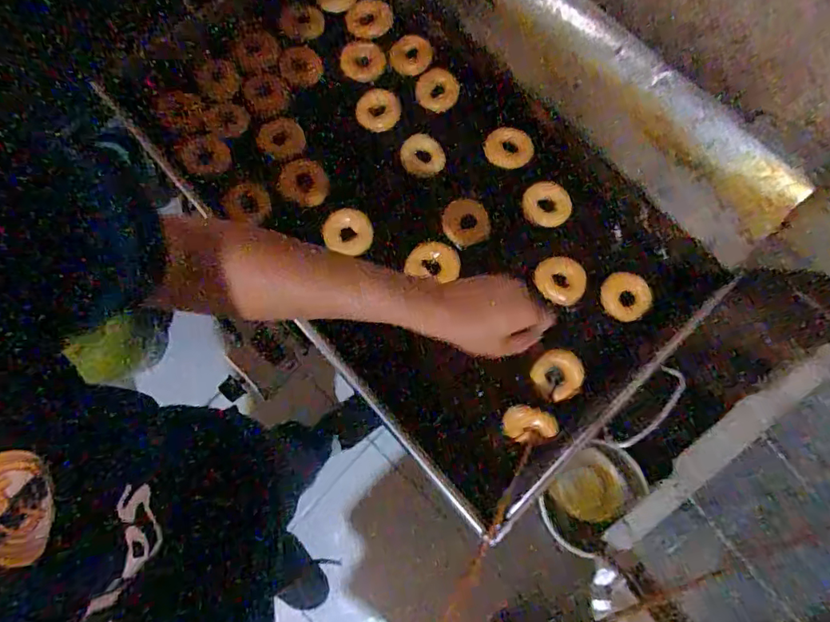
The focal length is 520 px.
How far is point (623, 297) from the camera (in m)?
0.78
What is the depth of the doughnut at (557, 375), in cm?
73.2
